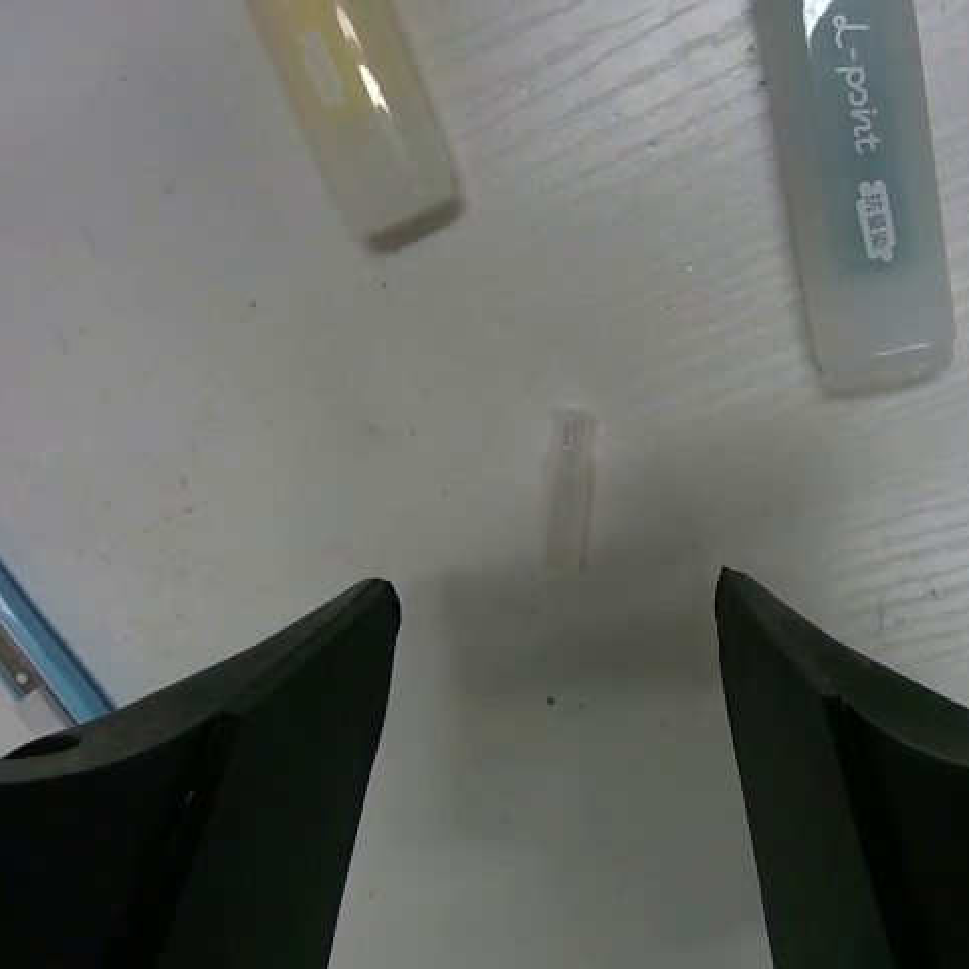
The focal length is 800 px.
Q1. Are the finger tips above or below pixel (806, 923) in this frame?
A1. above

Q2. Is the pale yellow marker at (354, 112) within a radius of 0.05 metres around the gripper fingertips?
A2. nope

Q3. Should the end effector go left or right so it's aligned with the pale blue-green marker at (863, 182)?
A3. right

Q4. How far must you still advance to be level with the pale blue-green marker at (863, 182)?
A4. 4.3 centimetres

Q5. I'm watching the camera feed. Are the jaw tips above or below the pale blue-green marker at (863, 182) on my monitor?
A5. below

